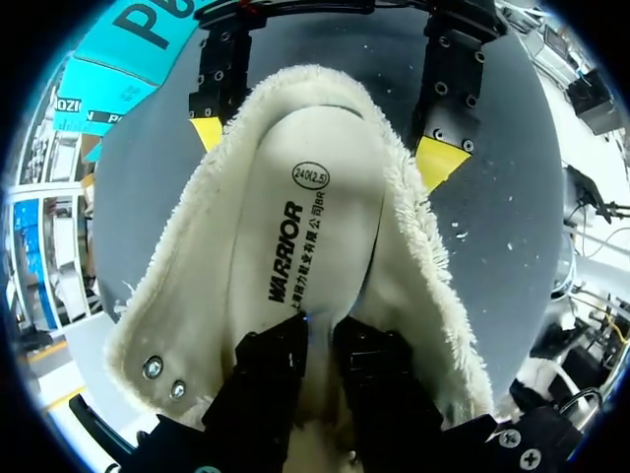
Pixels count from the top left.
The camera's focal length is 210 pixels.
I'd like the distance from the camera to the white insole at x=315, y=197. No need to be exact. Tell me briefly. 9 centimeters.
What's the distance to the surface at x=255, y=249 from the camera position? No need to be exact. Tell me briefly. It's roughly 9 centimeters from the lens.
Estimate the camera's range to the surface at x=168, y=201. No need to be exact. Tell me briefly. 14 centimeters, roughly.
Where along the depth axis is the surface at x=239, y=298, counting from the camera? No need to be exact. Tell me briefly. The camera is 10 centimeters from the surface at x=239, y=298.
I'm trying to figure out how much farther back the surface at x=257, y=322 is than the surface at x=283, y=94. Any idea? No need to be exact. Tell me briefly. I'd say 3 centimeters.
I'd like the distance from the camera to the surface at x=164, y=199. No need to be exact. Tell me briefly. The surface at x=164, y=199 sits about 14 centimeters away.
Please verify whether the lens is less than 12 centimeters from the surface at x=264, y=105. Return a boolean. True
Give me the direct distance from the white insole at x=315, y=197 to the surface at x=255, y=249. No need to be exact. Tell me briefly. I'd say 4 centimeters.
